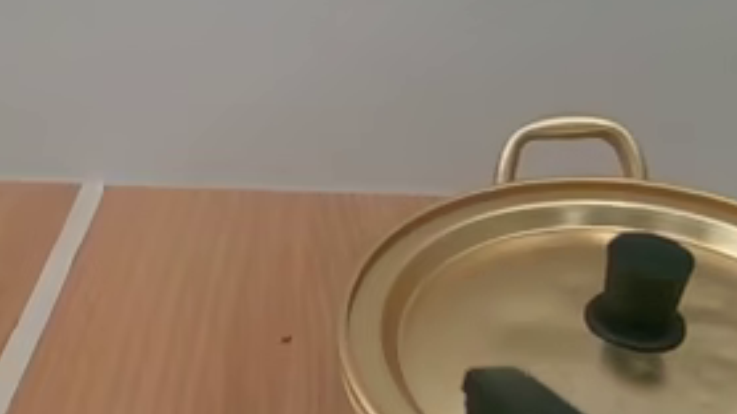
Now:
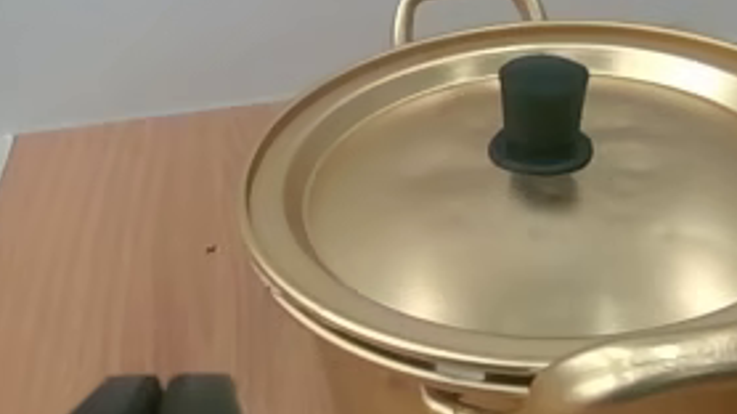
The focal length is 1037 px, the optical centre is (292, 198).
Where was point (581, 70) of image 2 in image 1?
[688, 256]
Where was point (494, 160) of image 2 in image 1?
[589, 325]
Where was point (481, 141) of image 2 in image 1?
[578, 301]
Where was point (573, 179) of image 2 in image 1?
[663, 358]
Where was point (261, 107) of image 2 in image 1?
[347, 198]
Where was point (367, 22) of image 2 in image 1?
[462, 134]
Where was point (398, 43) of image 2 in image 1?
[504, 179]
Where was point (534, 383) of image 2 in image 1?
out of view
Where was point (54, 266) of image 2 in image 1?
[132, 329]
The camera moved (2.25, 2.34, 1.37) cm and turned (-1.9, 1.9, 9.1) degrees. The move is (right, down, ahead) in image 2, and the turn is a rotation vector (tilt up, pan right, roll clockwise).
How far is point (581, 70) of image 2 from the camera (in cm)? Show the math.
In image 1: (688, 256)
Lens distortion: small
With the camera's turn undone = (688, 256) rotated by (1.9, -1.9, -9.1) degrees = (651, 161)
Shift in y = 161 - 70 = 91 px
Pixels from centre = 161 - 198 = -37 px
Depth = (focal length × move down - pixels from centre × move ahead) / shift = (1037 × 2.34 - (-37) × 1.37) / 91 = (2426.58 - (-50.69)) / 91 = 2477.27 / 91 = 27.2 cm
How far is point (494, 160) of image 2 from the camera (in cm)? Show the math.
In image 1: (589, 325)
Lens distortion: small
With the camera's turn undone = (589, 325) rotated by (1.9, -1.9, -9.1) degrees = (565, 244)
Shift in y = 244 - 160 = 84 px
Pixels from centre = 244 - 198 = 46 px
Depth = (focal length × move down - pixels from centre × move ahead) / shift = (1037 × 2.34 - 46 × 1.37) / 84 = (2426.58 - 63.02) / 84 = 2363.56 / 84 = 28.1 cm
